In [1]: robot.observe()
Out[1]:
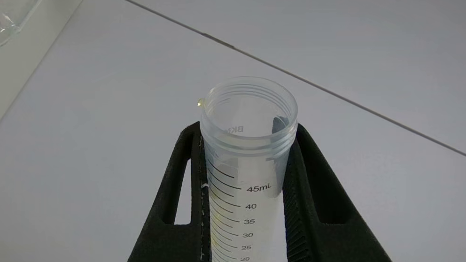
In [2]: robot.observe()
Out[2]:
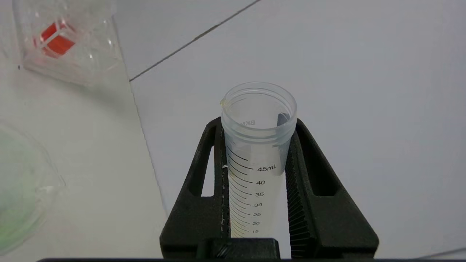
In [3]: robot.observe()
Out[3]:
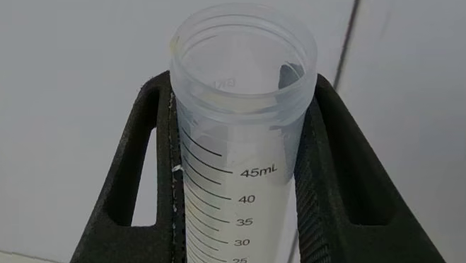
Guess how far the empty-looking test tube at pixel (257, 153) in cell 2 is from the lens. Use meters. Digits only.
0.146

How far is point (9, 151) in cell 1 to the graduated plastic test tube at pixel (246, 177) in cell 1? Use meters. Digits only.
0.270

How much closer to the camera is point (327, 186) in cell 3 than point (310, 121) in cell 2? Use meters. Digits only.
0.196

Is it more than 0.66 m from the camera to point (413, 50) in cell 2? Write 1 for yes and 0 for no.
0

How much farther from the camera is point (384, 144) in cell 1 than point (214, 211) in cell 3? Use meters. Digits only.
0.258

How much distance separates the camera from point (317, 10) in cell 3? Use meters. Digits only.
0.280

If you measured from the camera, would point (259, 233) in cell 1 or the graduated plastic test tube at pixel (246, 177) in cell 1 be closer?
graduated plastic test tube at pixel (246, 177) in cell 1

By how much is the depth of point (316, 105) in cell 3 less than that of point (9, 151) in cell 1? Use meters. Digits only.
0.133

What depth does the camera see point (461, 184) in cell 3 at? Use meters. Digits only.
0.344

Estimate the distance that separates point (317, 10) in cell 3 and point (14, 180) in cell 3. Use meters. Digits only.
0.300

